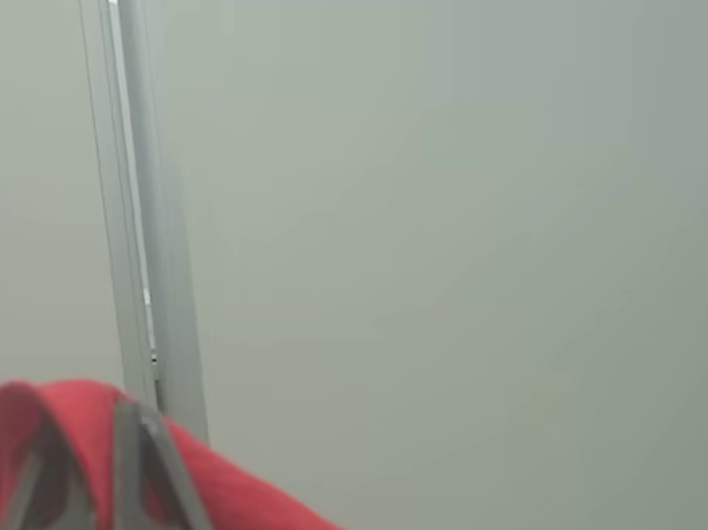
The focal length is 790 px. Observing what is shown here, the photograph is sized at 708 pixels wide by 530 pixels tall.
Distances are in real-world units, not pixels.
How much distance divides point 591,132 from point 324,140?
1.220 ft

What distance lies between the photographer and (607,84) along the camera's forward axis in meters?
1.08

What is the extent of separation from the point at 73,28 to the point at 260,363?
342 millimetres

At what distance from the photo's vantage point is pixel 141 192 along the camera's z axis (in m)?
0.69

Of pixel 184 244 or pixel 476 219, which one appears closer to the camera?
pixel 184 244

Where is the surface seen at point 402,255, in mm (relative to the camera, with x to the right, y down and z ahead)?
(45, -8, 860)

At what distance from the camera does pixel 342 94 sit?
2.766 feet

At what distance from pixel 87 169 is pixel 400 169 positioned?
13.32 inches

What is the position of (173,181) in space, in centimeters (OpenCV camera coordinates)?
(-15.9, -7.7, 71.2)

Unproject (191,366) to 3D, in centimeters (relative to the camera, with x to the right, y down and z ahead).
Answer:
(-14.1, 8.9, 69.9)

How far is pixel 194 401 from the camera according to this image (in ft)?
2.27

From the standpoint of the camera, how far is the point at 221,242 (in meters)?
0.73

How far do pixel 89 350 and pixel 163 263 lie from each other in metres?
0.11

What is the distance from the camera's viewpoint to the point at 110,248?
0.67 m

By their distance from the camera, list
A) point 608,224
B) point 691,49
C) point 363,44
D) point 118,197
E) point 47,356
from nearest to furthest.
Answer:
1. point 47,356
2. point 118,197
3. point 363,44
4. point 608,224
5. point 691,49

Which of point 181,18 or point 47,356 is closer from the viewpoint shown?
point 47,356

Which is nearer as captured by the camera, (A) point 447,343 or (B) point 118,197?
(B) point 118,197

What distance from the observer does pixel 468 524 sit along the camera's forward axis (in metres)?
0.86

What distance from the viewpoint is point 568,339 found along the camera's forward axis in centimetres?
98.5

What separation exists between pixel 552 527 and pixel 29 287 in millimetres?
632

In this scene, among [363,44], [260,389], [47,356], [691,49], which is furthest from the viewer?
[691,49]

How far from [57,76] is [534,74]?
0.56 m

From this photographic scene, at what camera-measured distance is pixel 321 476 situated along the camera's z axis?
76.3cm
